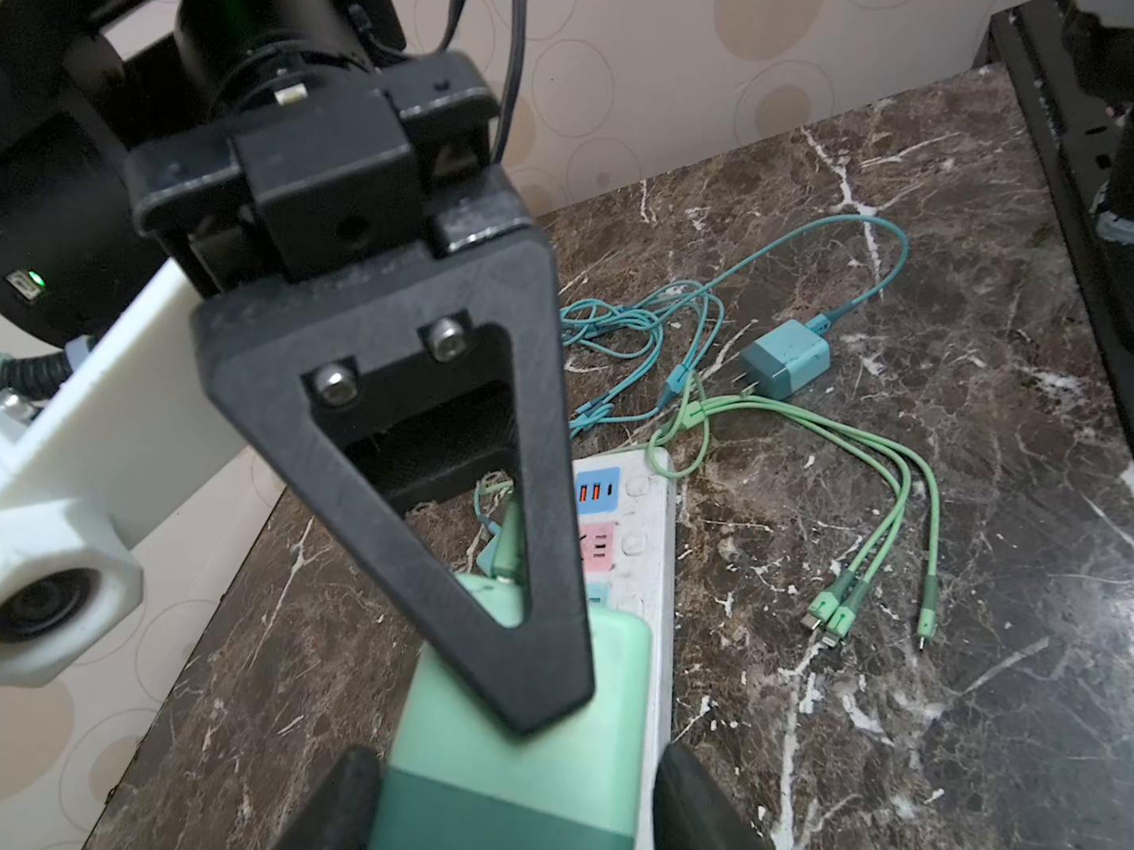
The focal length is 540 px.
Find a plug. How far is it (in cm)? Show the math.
Position in the image: (787, 358)
Endpoints: (768, 332), (804, 385)
Span in pixels = sqrt((804 - 768)**2 + (385 - 332)**2) = 64 px
Actual span ~ 4.4 cm
Distance = focal length * actual span / span in pixels = 540 * 4.4 / 64 = 37.1 cm
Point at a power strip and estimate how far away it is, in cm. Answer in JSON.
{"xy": [627, 499], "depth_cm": 36.6}
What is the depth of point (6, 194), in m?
0.141
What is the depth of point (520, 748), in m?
0.085
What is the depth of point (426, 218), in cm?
10.4
